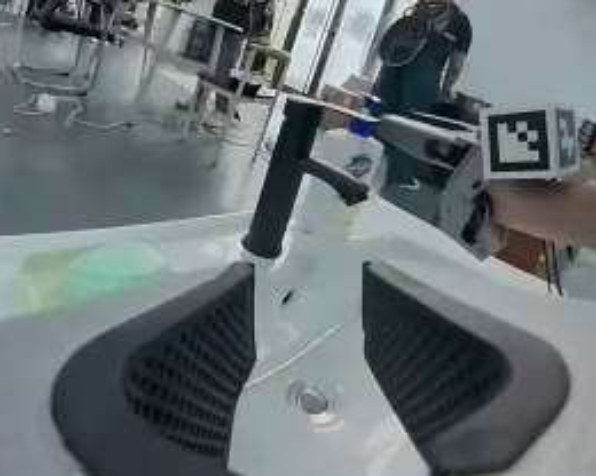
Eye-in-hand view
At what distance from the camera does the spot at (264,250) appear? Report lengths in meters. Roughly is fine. 0.40 metres.
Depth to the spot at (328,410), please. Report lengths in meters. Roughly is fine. 0.40 metres.
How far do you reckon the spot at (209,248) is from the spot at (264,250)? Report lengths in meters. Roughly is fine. 0.06 metres.
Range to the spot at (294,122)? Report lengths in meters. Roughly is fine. 0.34 metres.
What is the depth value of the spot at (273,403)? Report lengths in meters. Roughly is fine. 0.39 metres.
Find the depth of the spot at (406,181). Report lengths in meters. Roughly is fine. 2.58 metres.
